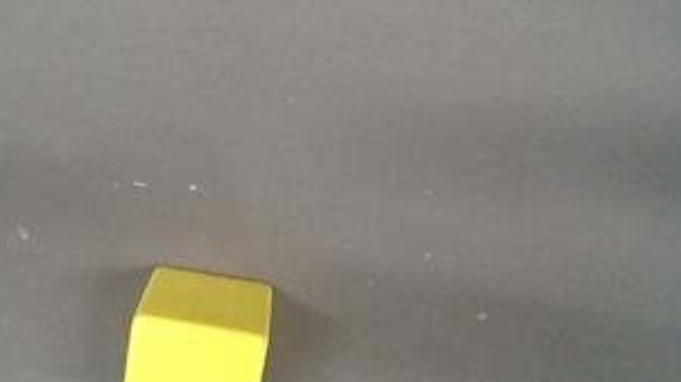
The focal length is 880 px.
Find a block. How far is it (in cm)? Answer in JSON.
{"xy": [195, 358], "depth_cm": 32.1}
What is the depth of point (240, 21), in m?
0.35
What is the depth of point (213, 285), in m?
0.36
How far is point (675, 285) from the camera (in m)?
0.36
